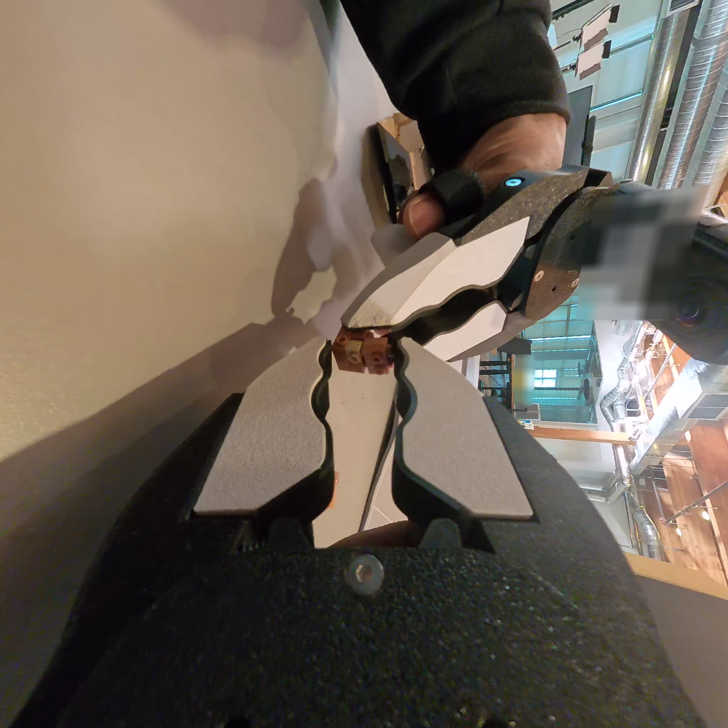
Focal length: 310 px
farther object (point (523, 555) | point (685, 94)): point (685, 94)
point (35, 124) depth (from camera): 8.1 centimetres
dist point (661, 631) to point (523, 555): 61.7 centimetres
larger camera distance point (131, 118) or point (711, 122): point (711, 122)
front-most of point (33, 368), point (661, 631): point (33, 368)
